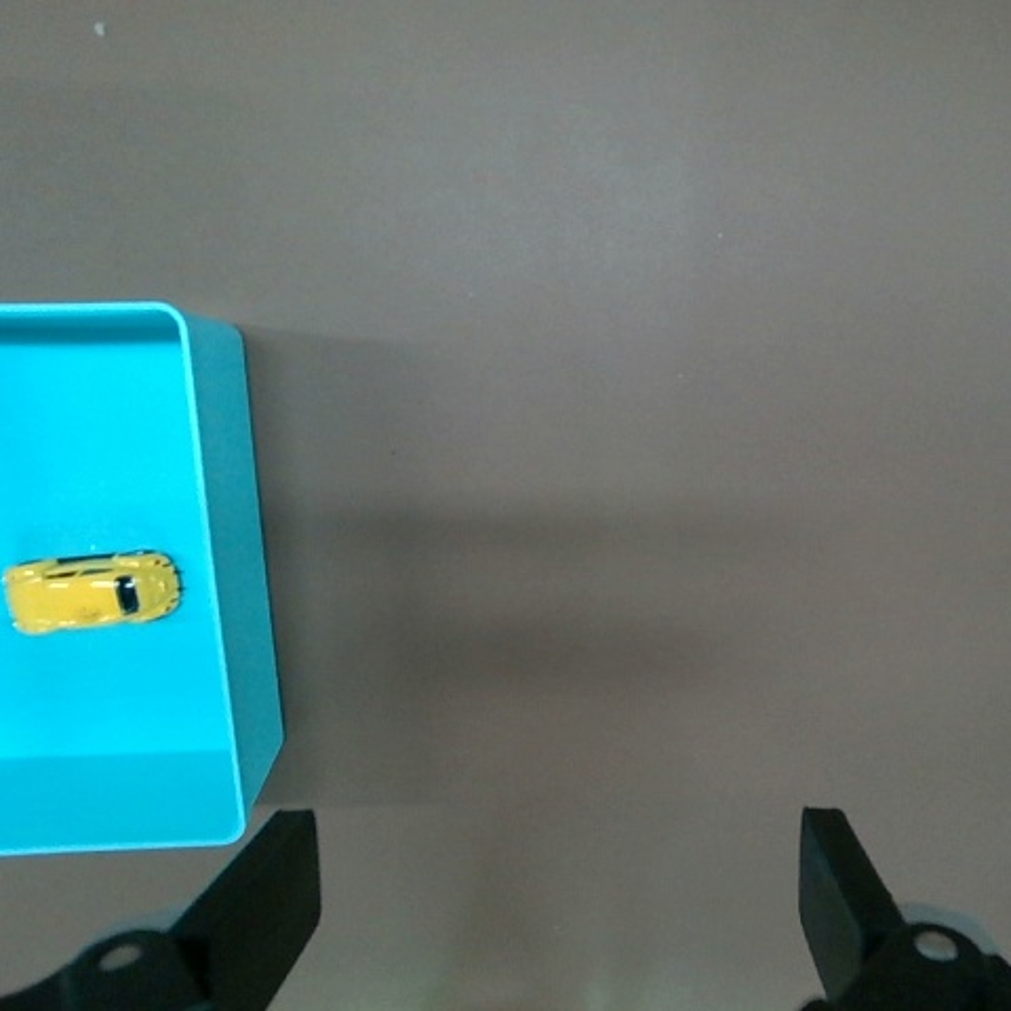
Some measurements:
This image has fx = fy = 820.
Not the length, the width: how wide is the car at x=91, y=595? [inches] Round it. 2 in
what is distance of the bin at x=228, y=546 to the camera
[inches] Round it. 19 in
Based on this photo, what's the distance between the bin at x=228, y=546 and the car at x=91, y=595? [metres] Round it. 0.11 m
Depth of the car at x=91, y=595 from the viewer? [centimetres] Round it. 51 cm
